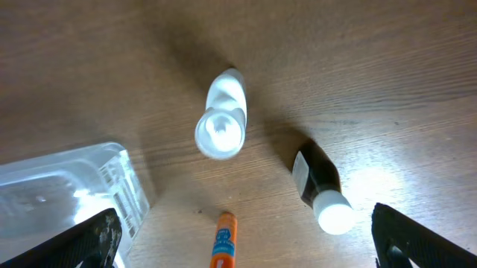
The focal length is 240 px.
> Filling the blank in 'the white bottle located at (222, 122) is to the ___ of the dark bottle located at (315, 174)', which word makes it false, left or right?
Right.
> If a cord tied at the lens exactly reached the dark bottle located at (315, 174), would it be too short for the white bottle located at (222, 122)?
No.
> Suppose a light puff of air blows the white bottle located at (222, 122) slightly toward the camera's left. Do the white bottle located at (222, 122) and the dark bottle located at (315, 174) end up further apart or closer together?
Further apart.
> Tearing strips off a print of this image starting at its bottom, which of the white bottle located at (222, 122) or the dark bottle located at (315, 174) is torn away first?
The dark bottle.
